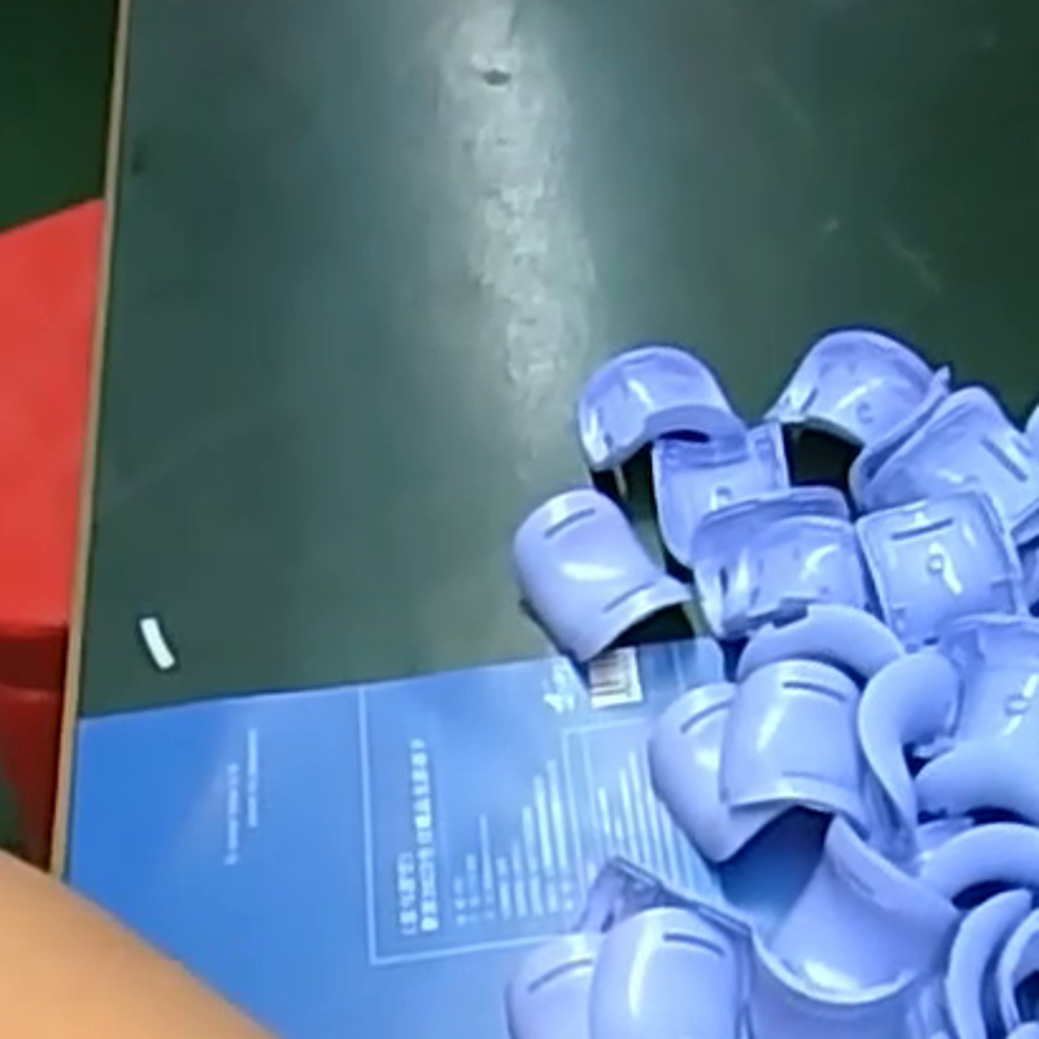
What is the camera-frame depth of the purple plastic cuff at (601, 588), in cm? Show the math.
Edges: (532, 511), (636, 635)
Real size across the view: about 3.7 cm
Size in the image = sqrt((636 - 532)^2 + (635 - 511)^2) = 162 px
Focal length: about 1650 px
Distance from the camera = focal length * real size / size in the image = 1650 * 3.7 / 162 = 37.7 cm
